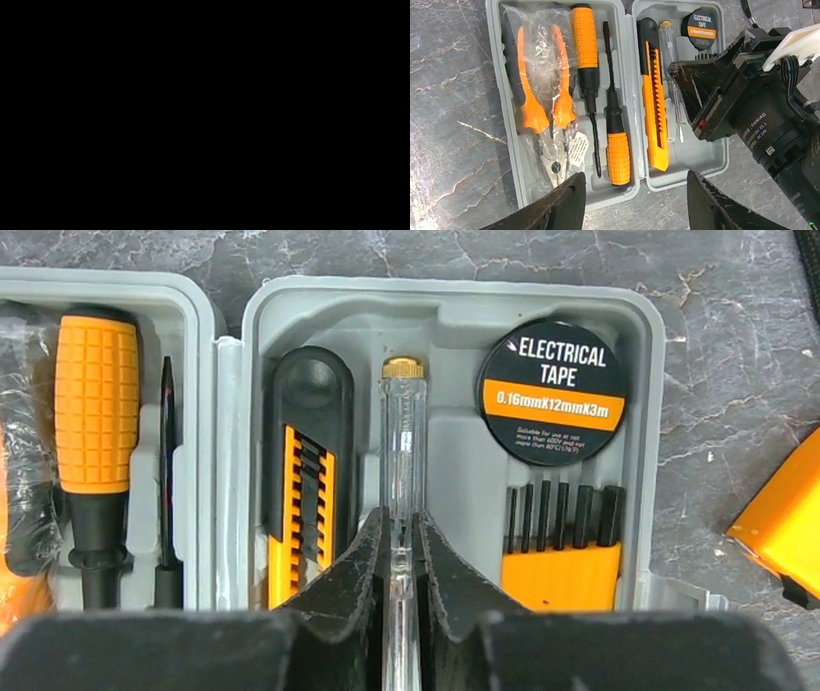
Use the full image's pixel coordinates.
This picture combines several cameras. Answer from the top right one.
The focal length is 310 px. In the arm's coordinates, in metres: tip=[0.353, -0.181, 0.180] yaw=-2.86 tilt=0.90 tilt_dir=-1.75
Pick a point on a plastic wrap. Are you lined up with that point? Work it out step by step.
Plastic wrap: at (537, 38)
Where the gripper would land if lowered vertically: (558, 150)
Gap right in the image ≈ -0.016 m
Gap up in the image ≈ 0.096 m
Image right, in the arm's axes = (cos(yaw), sin(yaw)) = (cos(-2.86), sin(-2.86)) = (-0.961, -0.278)
Image up, in the arm's axes = (-sin(yaw), cos(yaw)) = (0.278, -0.961)
Move = gap right × image right + gap up × image up = -0.016 × (-0.961, -0.278) + 0.096 × (0.278, -0.961) = (0.042, -0.088) m
New position = tip + move = (0.353, -0.181) + (0.042, -0.088) = (0.395, -0.269) m
Length of the move = √(0.042² + (-0.088)²) = 0.098 m
Lined up (within 0.02 m)? 0.098 ≥ 0.02, so no
